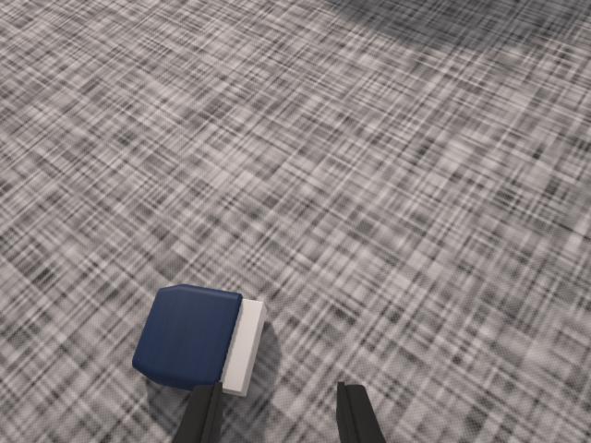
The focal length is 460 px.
The distance from the camera to the spot at pixel (474, 178) exceeds that to the spot at pixel (575, 406) by 35 mm.
Looking through the camera, the plug at (200, 339) is about 117 mm away.
Measured from the camera, the spot at pixel (439, 68) is 172 mm away.
